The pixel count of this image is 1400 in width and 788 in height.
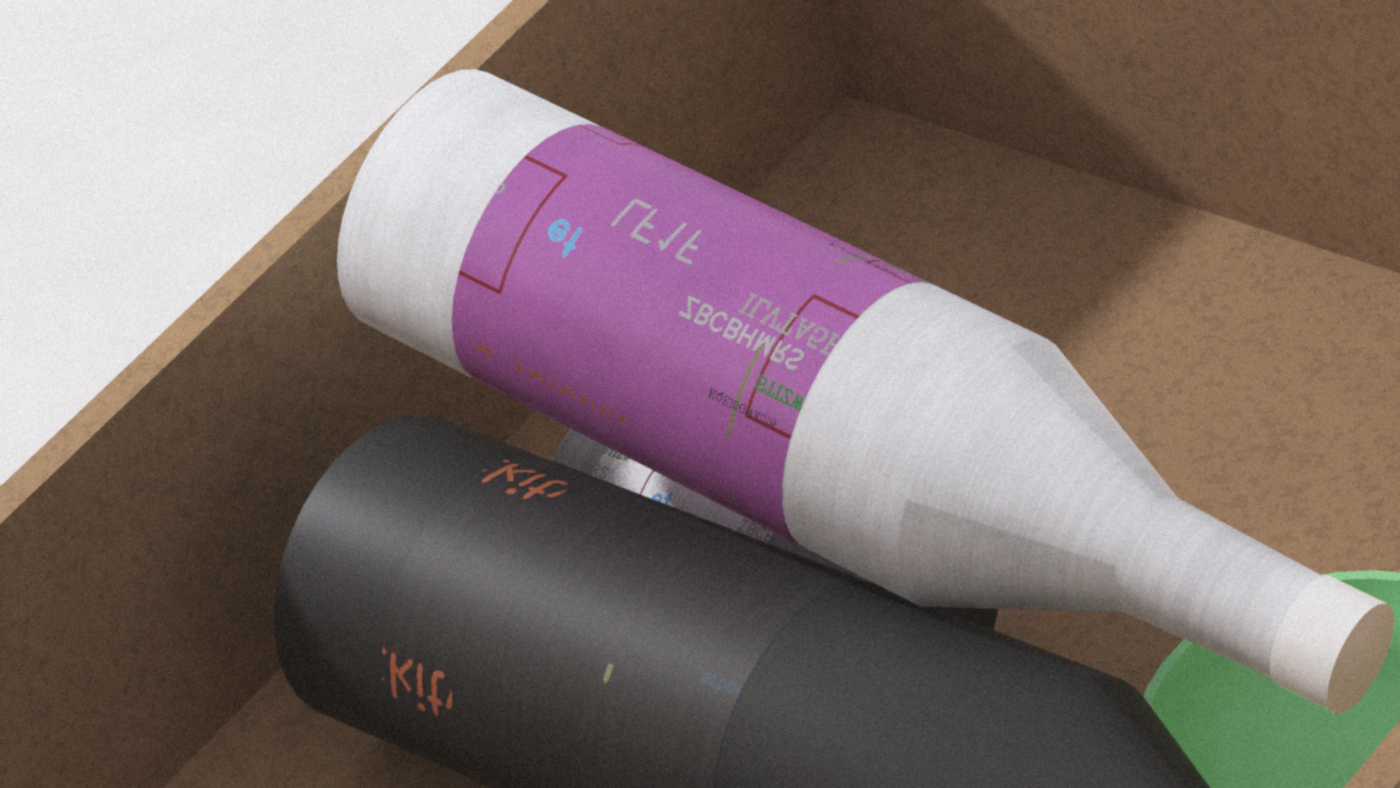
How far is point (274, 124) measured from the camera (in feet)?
5.990

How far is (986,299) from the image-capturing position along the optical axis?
66.11 inches

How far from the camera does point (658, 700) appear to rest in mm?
1467

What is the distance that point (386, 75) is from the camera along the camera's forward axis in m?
1.831

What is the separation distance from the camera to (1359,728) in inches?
59.48

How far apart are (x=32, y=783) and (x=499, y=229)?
0.678 ft

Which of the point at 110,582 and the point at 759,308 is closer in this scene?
the point at 759,308

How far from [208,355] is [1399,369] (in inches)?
13.22

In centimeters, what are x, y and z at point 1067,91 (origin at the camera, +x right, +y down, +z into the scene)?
(10.9, -8.9, 169.1)

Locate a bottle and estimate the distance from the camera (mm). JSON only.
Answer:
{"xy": [805, 384], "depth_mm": 1453}

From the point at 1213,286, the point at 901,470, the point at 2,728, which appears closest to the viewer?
the point at 901,470

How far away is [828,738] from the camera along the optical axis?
1437 mm

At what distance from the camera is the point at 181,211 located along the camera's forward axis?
5.915ft

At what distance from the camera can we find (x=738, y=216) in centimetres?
149.0

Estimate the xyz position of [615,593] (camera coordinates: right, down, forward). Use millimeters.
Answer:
(-22, 52, 1486)

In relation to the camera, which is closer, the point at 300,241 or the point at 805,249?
the point at 805,249

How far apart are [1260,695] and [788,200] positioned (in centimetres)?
28.0

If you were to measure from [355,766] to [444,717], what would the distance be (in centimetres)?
8.3
